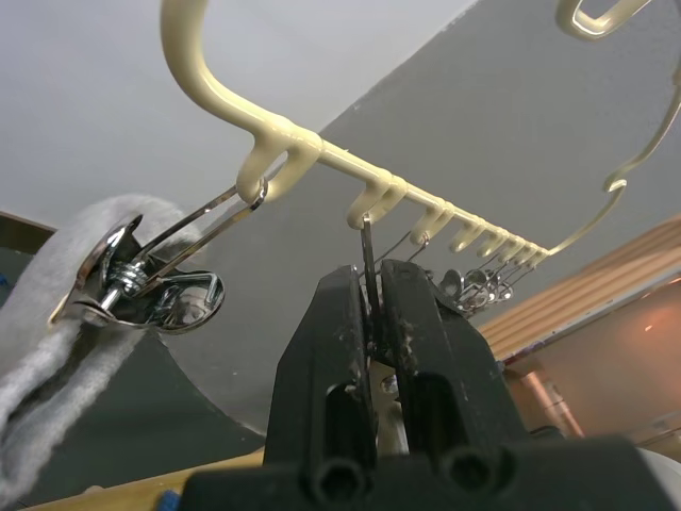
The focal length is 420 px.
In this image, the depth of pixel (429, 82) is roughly 84.4 cm.
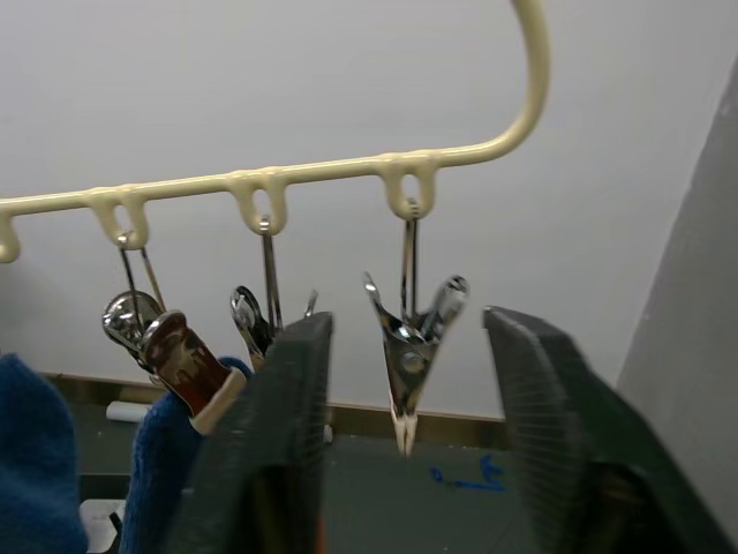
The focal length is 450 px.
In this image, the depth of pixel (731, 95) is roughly 65.9 cm.
